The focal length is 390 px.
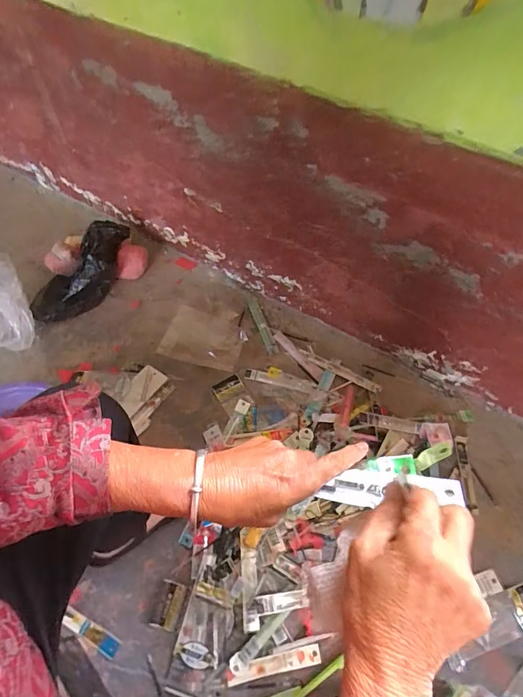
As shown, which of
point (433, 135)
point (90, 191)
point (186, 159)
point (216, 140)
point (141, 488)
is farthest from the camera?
point (90, 191)

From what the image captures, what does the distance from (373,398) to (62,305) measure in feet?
2.499

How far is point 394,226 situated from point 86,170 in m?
0.816

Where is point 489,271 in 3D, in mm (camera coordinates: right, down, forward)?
(387, -131, 657)

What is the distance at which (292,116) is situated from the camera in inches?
25.16

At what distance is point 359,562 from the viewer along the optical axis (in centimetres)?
24.2

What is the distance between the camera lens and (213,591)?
25.17 inches

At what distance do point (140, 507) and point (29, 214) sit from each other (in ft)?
3.902

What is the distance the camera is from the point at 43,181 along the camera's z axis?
44.25 inches

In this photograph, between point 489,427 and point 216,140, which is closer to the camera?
point 216,140

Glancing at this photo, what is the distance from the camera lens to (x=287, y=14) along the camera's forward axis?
862 millimetres

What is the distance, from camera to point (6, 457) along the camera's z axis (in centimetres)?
26.9

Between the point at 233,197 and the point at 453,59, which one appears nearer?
the point at 453,59

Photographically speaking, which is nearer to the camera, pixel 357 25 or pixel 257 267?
pixel 357 25

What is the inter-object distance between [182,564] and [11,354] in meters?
0.590

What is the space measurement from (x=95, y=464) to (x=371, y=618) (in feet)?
0.670

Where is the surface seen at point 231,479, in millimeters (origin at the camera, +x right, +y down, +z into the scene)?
(-22, 98, 291)

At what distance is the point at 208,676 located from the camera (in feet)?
1.942

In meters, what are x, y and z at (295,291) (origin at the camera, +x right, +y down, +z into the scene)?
(0.084, -0.139, 0.951)

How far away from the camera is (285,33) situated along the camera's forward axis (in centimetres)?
92.6

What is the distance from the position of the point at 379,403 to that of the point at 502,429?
28.0 cm

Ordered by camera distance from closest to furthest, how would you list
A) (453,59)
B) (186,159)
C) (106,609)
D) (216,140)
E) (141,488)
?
(141,488)
(453,59)
(106,609)
(216,140)
(186,159)

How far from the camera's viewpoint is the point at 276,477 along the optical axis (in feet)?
0.963
